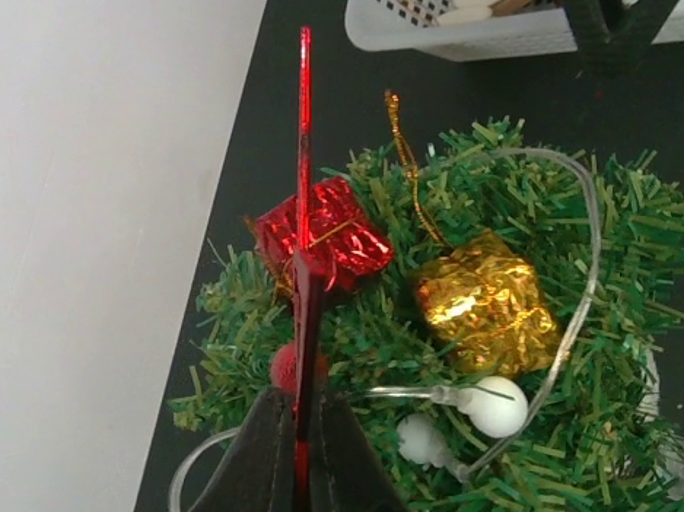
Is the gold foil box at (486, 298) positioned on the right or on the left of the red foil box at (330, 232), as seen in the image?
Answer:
Right.
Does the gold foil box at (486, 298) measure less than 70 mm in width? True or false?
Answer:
True.
